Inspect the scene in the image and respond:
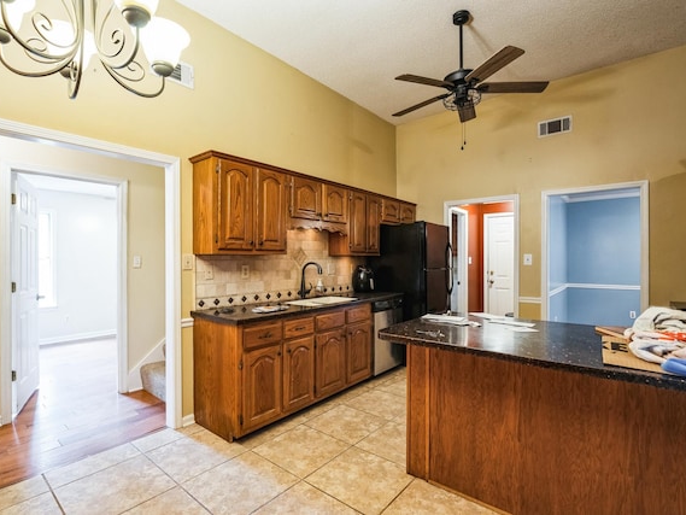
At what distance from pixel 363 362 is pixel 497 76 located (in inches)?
136

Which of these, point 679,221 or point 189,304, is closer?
point 189,304

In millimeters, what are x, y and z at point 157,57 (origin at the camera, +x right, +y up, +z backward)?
(-810, 871, -1486)

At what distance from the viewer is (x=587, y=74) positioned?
12.8ft

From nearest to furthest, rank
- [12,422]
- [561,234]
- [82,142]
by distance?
1. [82,142]
2. [12,422]
3. [561,234]

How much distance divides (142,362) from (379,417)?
2515mm

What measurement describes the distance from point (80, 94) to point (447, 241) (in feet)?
13.4

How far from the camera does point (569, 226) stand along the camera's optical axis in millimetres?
6571

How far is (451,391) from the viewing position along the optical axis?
6.53 feet

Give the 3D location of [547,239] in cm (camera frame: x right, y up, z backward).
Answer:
(236, 21, -413)

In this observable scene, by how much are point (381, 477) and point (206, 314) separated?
1655 mm

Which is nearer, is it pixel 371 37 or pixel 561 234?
pixel 371 37

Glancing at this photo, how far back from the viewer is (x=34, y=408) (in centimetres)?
304

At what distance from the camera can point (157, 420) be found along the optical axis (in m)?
2.86

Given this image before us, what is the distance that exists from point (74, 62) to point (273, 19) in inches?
79.5

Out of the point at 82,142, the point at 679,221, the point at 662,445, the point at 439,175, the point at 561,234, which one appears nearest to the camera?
the point at 662,445

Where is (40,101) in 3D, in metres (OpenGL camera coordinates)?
(-1.84, 0.95, -2.05)

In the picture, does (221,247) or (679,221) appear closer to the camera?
(221,247)

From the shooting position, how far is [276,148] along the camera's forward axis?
11.7 ft

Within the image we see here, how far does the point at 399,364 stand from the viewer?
4.32 m

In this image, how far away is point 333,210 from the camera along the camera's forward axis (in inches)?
148

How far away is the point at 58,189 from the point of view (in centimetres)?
563

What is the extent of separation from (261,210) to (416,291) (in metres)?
2.15
